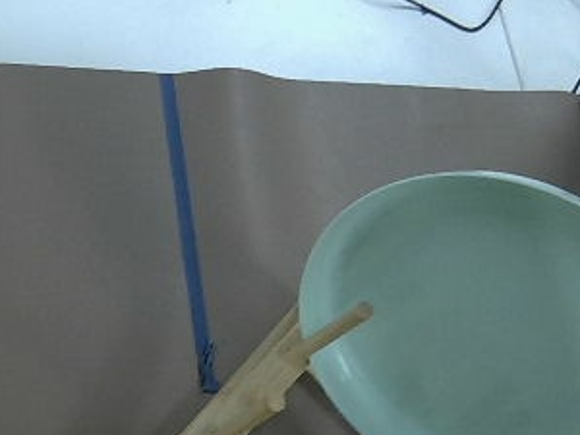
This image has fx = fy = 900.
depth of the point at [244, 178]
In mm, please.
It's about 609 mm away.
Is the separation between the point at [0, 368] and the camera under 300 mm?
No.
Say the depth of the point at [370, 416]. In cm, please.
I'd say 48.8 cm.
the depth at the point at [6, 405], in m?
The camera is 0.487 m from the point at [6, 405].
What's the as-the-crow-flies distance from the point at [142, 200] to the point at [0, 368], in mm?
Roughly 141 mm.
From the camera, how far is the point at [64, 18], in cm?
It's roughly 72.8 cm from the lens.
